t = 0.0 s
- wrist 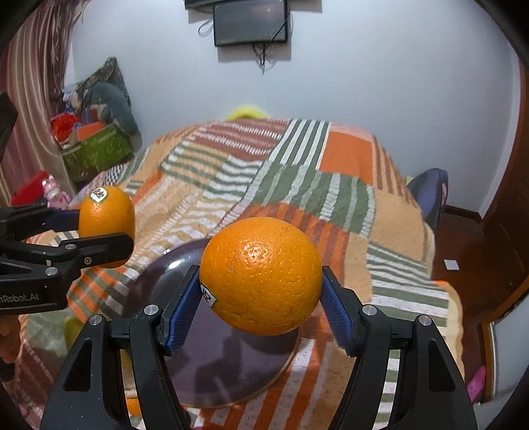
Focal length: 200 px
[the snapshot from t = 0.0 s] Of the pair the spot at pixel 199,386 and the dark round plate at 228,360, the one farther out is the dark round plate at 228,360.
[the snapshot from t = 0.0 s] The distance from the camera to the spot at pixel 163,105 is 1123 millimeters.
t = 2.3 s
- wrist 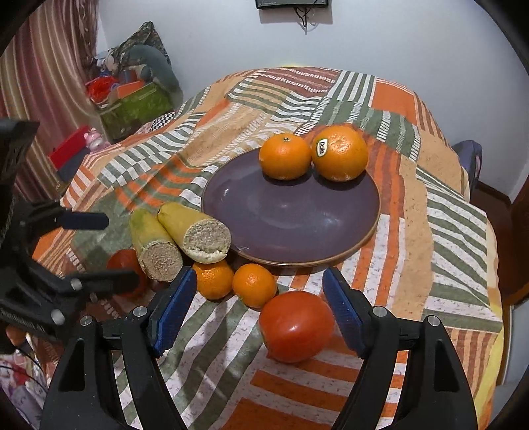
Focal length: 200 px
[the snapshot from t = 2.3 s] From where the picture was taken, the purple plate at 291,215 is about 206 millimeters away.
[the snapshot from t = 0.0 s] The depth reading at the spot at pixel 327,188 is 310 millimeters.
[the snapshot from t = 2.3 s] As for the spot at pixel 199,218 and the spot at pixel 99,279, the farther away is the spot at pixel 199,218.
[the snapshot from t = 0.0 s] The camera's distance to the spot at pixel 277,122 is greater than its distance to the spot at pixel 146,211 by 183 millimeters.
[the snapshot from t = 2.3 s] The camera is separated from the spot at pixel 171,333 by 71 millimeters.
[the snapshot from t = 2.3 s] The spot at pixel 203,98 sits 470 millimeters from the camera.
